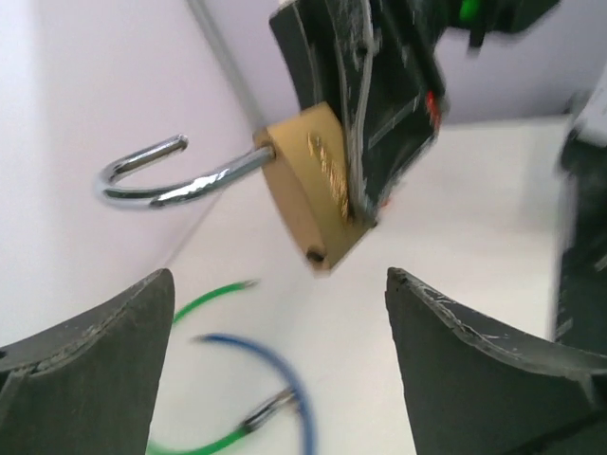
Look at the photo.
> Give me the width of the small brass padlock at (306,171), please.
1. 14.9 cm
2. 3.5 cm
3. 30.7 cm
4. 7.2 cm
2.
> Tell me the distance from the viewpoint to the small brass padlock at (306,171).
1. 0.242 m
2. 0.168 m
2.
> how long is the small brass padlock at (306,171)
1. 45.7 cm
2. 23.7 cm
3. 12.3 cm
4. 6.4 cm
4.
